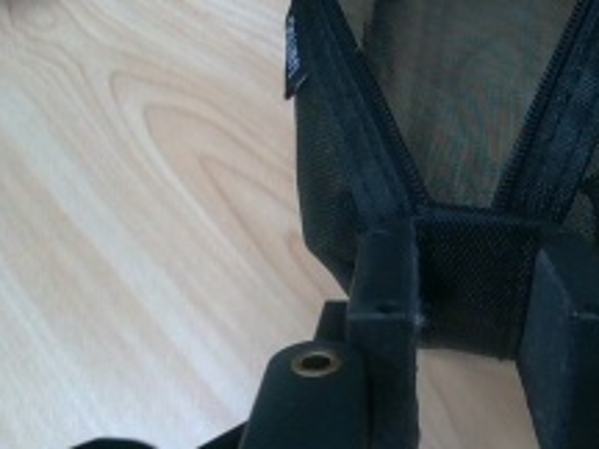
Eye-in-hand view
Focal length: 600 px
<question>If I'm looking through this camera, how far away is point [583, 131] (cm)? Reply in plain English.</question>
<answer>Point [583, 131] is at a depth of 9.3 centimetres.</answer>
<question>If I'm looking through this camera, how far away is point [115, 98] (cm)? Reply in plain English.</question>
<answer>Point [115, 98] is at a depth of 25.0 centimetres.</answer>
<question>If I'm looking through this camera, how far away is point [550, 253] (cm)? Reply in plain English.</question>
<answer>Point [550, 253] is at a depth of 8.6 centimetres.</answer>
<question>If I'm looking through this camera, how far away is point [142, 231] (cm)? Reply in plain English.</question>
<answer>Point [142, 231] is at a depth of 21.0 centimetres.</answer>
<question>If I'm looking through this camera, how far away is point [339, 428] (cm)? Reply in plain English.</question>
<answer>Point [339, 428] is at a depth of 6.2 centimetres.</answer>
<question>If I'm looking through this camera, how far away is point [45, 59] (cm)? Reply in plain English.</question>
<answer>Point [45, 59] is at a depth of 27.8 centimetres.</answer>
